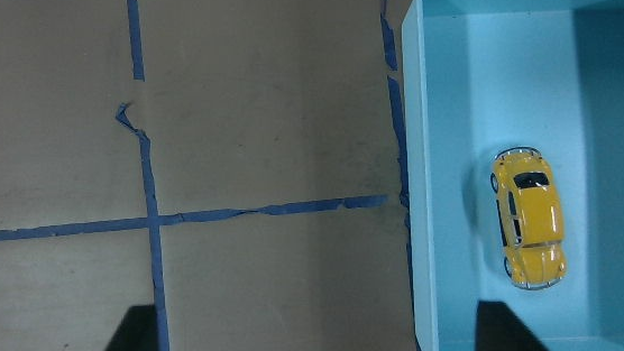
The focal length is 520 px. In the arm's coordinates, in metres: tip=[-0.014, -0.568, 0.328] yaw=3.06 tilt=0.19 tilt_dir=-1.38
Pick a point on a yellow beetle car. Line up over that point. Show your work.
Yellow beetle car: pixel (523, 182)
Where the gripper would land: (307, 219)
Error right in the image ≈ 0.183 m
Error up in the image ≈ 0.033 m
Image right, in the arm's axes = (cos(yaw), sin(yaw)) = (cos(3.06), sin(3.06)) = (-0.997, 0.082)
Image up, in the arm's axes = (-sin(yaw), cos(yaw)) = (-0.082, -0.997)
Move = error right × image right + error up × image up = 0.183 × (-0.997, 0.082) + 0.033 × (-0.082, -0.997) = (-0.185, -0.018) m
Goal = tip + move = (-0.014, -0.568) + (-0.185, -0.018) = (-0.199, -0.586) m
Length of the move = √((-0.185)² + (-0.018)²) = 0.186 m
Lined up to begin with (within 0.02 m)? 0.186 ≥ 0.02, so no
